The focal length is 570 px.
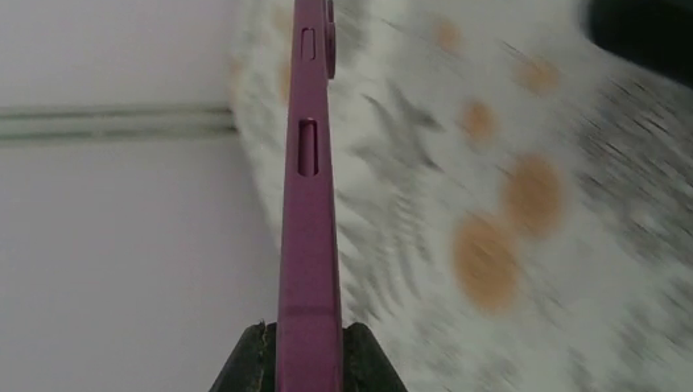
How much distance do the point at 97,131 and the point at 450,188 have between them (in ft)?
1.433

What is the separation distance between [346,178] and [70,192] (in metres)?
0.303

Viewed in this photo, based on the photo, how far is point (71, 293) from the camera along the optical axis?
0.449 m

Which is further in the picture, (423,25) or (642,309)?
(423,25)

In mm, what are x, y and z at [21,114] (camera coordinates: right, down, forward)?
(-323, -80, 535)

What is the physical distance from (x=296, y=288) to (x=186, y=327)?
0.411 meters

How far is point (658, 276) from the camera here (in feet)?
0.557

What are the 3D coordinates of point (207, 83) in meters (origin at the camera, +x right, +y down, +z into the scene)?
(-0.150, -0.121, 0.598)

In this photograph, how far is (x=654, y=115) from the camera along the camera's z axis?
16.6 centimetres

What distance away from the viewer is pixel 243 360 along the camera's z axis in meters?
0.077

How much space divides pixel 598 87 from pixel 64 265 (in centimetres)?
43.1

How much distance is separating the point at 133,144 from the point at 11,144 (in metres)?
0.116

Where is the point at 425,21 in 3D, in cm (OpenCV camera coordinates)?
(3.6, -8.0, 25.9)

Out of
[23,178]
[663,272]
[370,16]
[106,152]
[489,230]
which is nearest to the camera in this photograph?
[663,272]

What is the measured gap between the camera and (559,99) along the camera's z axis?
0.638ft

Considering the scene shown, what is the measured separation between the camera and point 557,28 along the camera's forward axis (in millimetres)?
192

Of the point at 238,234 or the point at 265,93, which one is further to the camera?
the point at 238,234

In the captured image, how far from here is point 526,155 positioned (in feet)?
0.693

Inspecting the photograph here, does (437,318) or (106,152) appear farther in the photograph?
(106,152)

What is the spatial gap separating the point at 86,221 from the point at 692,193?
1.536 feet

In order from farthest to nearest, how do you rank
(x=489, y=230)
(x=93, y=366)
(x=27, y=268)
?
(x=27, y=268)
(x=93, y=366)
(x=489, y=230)

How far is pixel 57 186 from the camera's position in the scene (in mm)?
510

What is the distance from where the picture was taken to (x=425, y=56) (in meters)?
0.262
